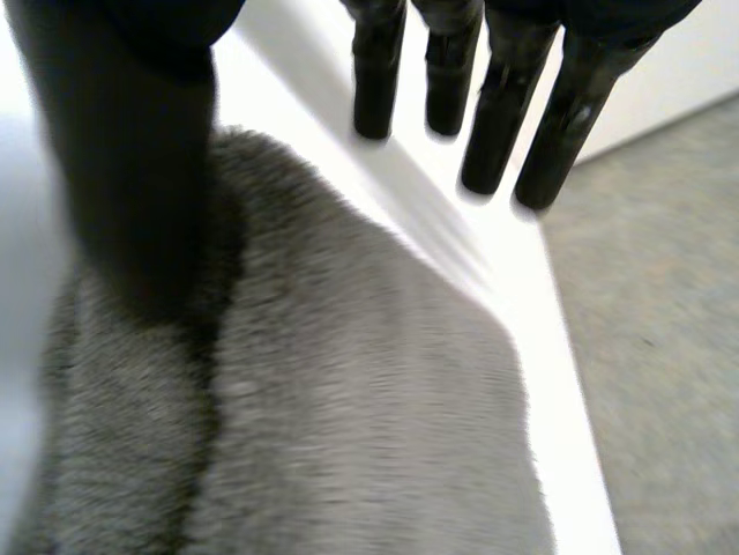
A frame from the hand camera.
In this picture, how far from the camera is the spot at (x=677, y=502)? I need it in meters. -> In this image, the depth of the spot at (x=677, y=502) is roughly 0.519 meters.
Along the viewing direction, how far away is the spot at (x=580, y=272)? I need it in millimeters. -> In this image, the depth of the spot at (x=580, y=272) is roughly 729 millimeters.
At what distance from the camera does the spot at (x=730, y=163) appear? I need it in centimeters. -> Seen from the camera, the spot at (x=730, y=163) lies at a depth of 66.2 centimeters.
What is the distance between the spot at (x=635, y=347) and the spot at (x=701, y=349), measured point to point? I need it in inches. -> The 3D distance between the spot at (x=635, y=347) and the spot at (x=701, y=349) comes to 2.9 inches.
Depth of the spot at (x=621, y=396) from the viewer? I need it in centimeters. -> The spot at (x=621, y=396) has a depth from the camera of 60.7 centimeters.
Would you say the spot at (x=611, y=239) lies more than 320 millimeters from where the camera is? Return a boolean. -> true
